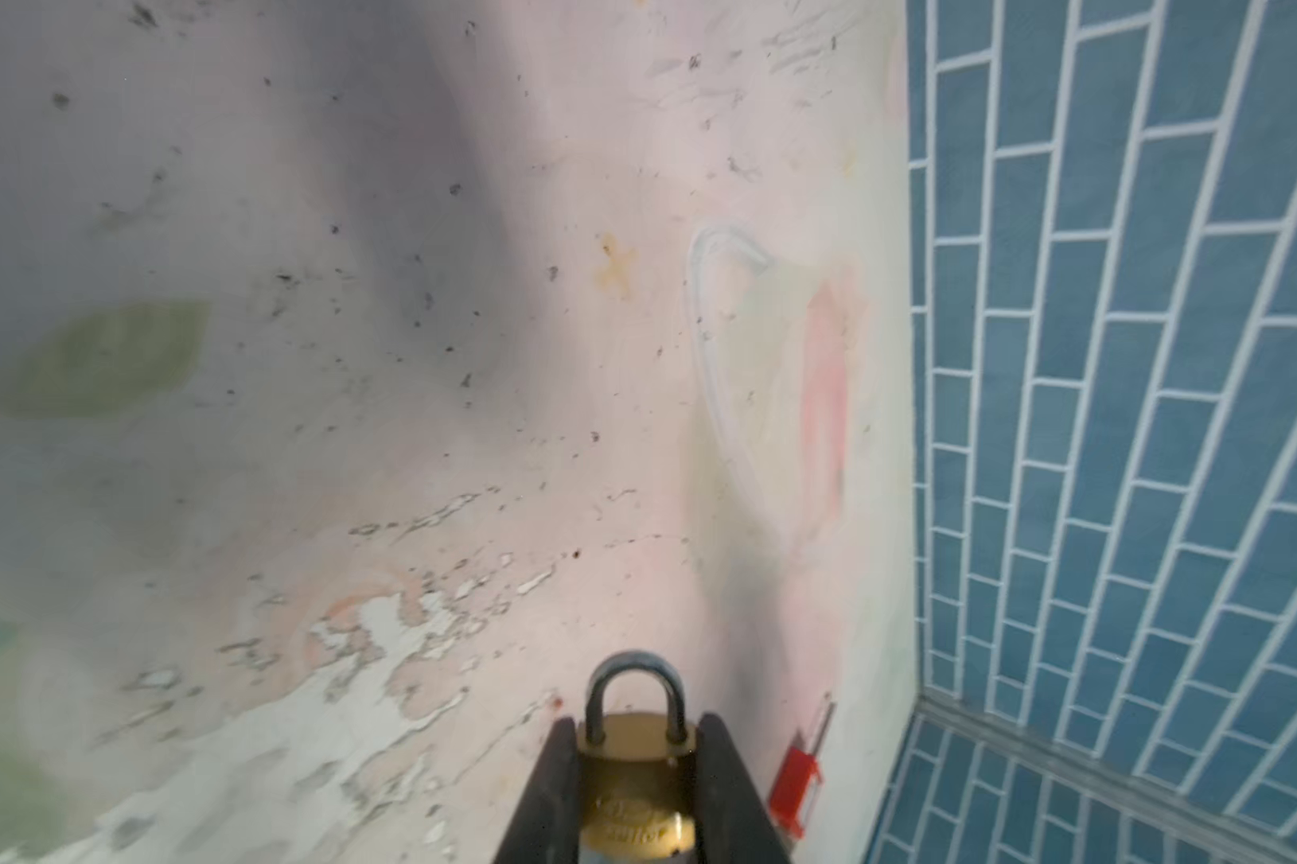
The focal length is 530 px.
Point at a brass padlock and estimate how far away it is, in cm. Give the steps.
Location: (634, 746)
Opposite edges: (581, 755), (694, 755)
Apparent size = 694 - 581 = 113 px
Actual size: about 1.8 cm
Depth = focal length * actual size / apparent size = 530 * 1.8 / 113 = 8.4 cm
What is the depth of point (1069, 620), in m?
0.614
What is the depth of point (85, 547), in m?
0.099
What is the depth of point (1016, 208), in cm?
42.1
